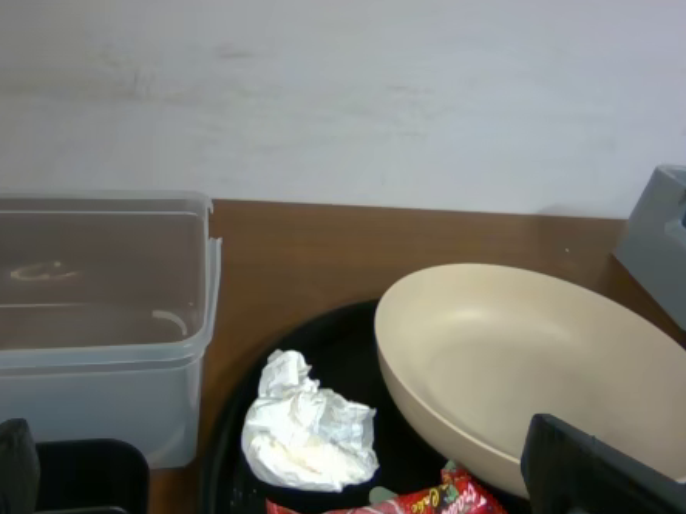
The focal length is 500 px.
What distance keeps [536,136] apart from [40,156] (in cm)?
59.6

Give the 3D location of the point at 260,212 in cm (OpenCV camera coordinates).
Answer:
(-10.0, -5.4, 59.6)

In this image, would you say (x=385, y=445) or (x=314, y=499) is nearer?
(x=314, y=499)

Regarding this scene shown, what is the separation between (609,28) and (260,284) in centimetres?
47.4

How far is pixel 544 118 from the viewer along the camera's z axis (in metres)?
0.622

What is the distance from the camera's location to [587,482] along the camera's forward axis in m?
0.079

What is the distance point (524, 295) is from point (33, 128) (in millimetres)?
550

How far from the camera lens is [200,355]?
22.1cm

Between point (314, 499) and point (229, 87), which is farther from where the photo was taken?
point (229, 87)

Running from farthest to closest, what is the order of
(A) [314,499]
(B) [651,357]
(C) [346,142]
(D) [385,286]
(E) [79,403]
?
1. (C) [346,142]
2. (D) [385,286]
3. (B) [651,357]
4. (A) [314,499]
5. (E) [79,403]

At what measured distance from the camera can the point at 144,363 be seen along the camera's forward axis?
0.211 metres

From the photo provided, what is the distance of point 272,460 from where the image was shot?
0.891ft

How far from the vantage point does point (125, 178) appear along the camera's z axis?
590mm

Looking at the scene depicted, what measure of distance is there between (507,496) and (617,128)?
51.6 cm

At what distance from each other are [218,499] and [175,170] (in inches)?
17.20

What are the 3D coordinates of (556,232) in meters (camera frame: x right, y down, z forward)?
(0.258, -0.030, 0.643)

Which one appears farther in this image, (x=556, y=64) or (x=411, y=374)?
(x=556, y=64)

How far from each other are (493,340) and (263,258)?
0.228 meters

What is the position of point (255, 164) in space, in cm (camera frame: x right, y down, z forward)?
(-10.7, -11.2, 60.4)

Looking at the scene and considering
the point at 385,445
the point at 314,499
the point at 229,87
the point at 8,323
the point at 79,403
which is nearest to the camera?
the point at 79,403

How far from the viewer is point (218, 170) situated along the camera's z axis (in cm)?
60.1

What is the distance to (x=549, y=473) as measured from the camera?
0.090 metres

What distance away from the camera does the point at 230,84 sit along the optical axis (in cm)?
55.6
